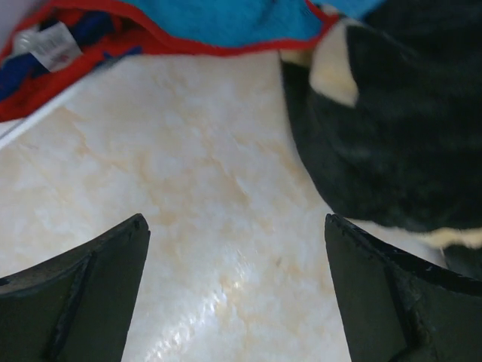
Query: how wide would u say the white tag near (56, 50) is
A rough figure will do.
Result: 3 cm
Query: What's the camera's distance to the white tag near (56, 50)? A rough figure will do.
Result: 22 cm
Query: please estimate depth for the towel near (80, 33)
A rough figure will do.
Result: 23 cm
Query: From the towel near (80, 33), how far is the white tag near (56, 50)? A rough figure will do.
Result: 2 cm
